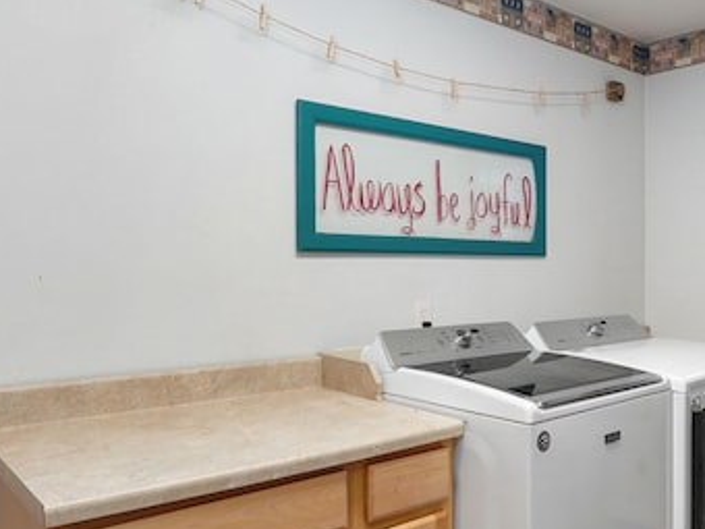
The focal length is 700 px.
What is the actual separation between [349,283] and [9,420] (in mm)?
1017

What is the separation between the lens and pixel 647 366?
214 centimetres

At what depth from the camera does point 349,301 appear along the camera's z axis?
2.30 m

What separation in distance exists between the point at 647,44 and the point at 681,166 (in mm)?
645

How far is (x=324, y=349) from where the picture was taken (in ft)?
7.38

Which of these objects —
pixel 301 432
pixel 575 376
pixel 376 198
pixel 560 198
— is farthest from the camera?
pixel 560 198

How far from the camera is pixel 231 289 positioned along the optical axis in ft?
6.78

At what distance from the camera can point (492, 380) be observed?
1.82 meters

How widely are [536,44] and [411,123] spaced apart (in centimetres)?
82

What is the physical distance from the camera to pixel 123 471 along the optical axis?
53.1 inches

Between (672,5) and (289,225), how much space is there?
191 cm

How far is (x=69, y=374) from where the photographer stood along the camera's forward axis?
182 cm

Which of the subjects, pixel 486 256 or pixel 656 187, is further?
pixel 656 187

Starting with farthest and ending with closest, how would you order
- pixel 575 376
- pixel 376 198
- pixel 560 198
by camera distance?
pixel 560 198 > pixel 376 198 > pixel 575 376

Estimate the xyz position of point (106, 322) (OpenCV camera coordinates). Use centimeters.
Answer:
(-61, 15, 187)

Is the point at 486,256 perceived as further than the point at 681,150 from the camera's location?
No

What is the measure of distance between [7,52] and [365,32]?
3.51 feet

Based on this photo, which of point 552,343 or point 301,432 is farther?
point 552,343

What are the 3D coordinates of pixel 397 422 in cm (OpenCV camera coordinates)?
(12, 39, 173)

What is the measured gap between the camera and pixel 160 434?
1.63 metres

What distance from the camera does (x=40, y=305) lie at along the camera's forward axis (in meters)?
1.79

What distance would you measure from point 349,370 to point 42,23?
119cm

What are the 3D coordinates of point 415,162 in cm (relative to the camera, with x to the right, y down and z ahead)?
(23, -36, 245)
